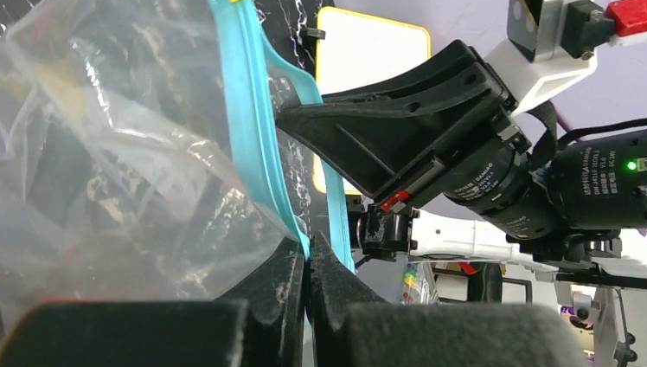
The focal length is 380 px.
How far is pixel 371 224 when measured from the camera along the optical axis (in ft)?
1.869

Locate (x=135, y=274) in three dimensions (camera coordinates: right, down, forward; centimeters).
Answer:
(-18.7, 9.1, 36.4)

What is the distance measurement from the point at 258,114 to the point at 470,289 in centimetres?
204.6

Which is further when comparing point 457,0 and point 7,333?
point 457,0

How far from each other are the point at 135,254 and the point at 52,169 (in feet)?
0.358

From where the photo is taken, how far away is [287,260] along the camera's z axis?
102mm

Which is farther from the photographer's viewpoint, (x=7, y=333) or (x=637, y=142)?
(x=7, y=333)

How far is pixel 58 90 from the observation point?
31.1 cm

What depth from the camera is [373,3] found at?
69.3 centimetres

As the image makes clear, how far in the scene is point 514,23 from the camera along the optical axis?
217mm

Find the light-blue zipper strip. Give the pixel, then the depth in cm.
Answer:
(251, 122), 13.5 cm

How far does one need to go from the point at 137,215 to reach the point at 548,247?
365mm

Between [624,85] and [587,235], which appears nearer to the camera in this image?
[587,235]

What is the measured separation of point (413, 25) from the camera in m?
0.654

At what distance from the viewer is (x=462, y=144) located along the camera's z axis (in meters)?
0.220

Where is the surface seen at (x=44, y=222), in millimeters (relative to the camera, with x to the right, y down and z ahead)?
(-235, 33, 304)

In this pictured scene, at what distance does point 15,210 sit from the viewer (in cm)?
28.8

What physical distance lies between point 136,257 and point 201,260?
7.2 centimetres
